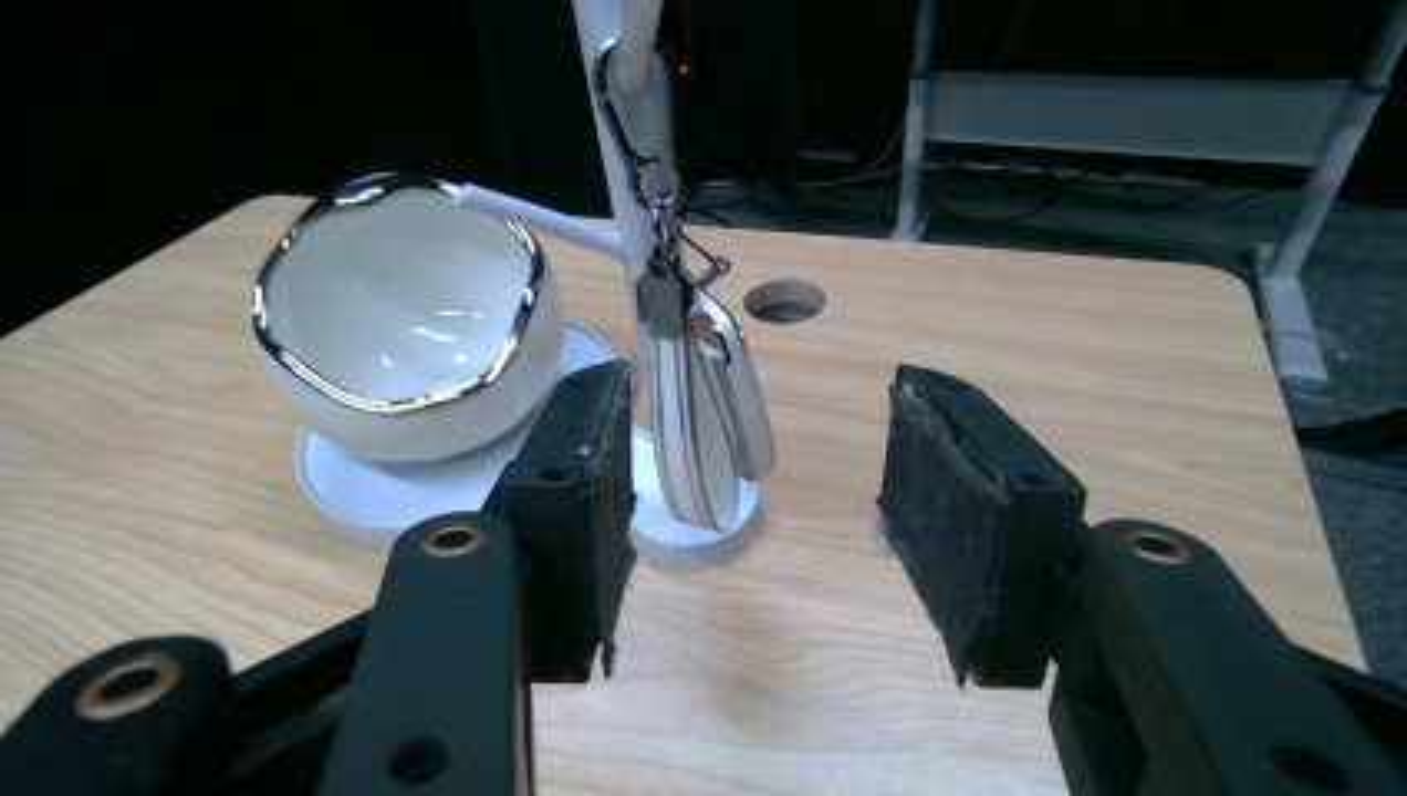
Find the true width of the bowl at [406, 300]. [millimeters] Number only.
130
